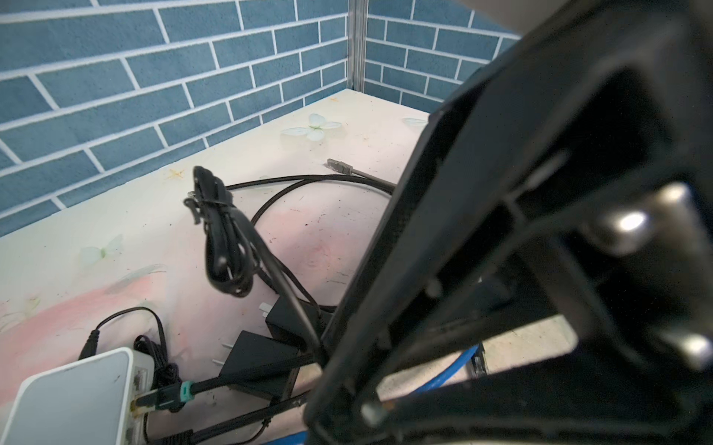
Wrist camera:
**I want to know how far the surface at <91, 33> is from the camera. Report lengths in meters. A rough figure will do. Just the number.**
0.30

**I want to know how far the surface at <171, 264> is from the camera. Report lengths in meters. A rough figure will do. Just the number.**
0.27

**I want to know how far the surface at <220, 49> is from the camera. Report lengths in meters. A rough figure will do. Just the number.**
0.41

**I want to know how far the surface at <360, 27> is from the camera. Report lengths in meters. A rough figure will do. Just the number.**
0.59

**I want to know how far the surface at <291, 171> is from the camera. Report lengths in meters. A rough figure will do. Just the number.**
0.39

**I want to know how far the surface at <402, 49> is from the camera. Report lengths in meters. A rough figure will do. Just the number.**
0.57

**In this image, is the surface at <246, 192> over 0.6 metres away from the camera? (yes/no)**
No

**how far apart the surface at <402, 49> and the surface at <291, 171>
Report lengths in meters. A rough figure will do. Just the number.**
0.42

